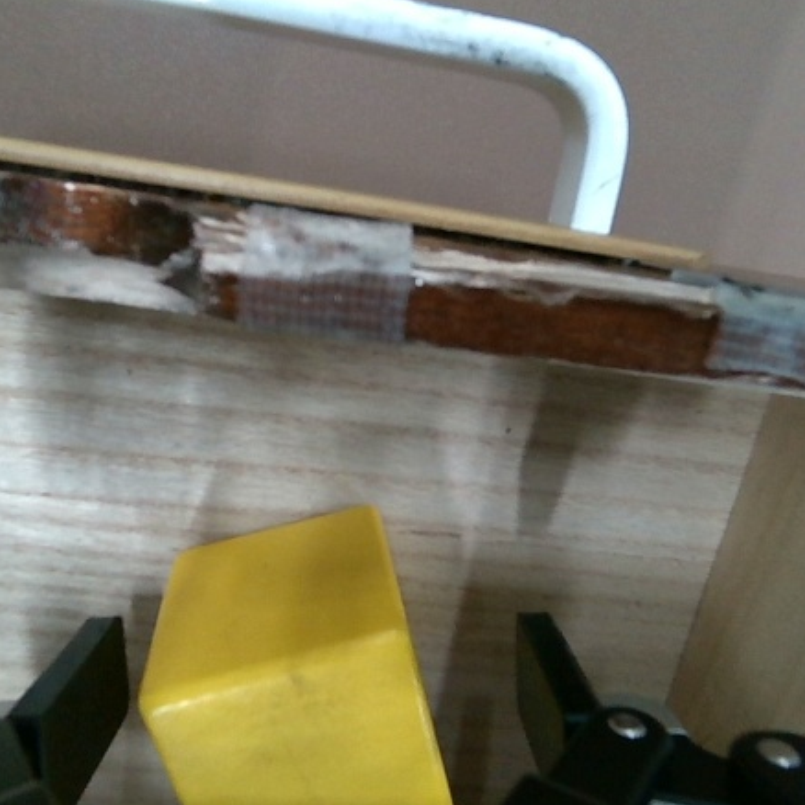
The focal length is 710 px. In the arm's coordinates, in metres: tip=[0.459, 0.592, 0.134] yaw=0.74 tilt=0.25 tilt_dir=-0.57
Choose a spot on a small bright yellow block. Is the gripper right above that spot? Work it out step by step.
Small bright yellow block: at (280, 695)
Spot straight below the gripper: (321, 631)
Error right in the picture ≈ -0.007 m
Error up in the picture ≈ 0.019 m, after correcting for the viewing angle (in raw pixels, the point is below the landing spot)
Picture right, in the arm's axes = (cos(yaw), sin(yaw)) = (cos(0.74), sin(0.74)) = (0.738, 0.674)
Picture up, in the arm's axes = (-sin(yaw), cos(yaw)) = (-0.674, 0.738)
Move = error right × picture right + error up × picture up = -0.007 × (0.738, 0.674) + 0.019 × (-0.674, 0.738) = (-0.018, 0.009) m
New position = tip + move = (0.459, 0.592) + (-0.018, 0.009) = (0.441, 0.601) m
Length of the move = √((-0.018)² + 0.009²) = 0.02012 m
Lined up (within 0.02 m)? 0.02012 ≥ 0.02, so no
